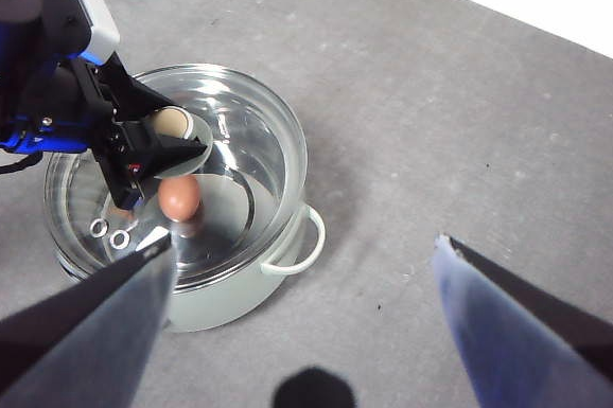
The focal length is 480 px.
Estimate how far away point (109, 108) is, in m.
0.344
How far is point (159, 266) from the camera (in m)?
0.098
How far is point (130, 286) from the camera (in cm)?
8.4
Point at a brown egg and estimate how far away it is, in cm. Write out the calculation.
Position in the image: (178, 196)
Endpoints: (158, 198), (199, 198)
Span in the image = 199 - 158 = 41 px
True span ≈ 4.1 cm
Depth = focal length · true span / span in the image = 480 · 4.1 / 41 = 48.0 cm
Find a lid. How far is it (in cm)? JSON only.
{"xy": [251, 175], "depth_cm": 55.3}
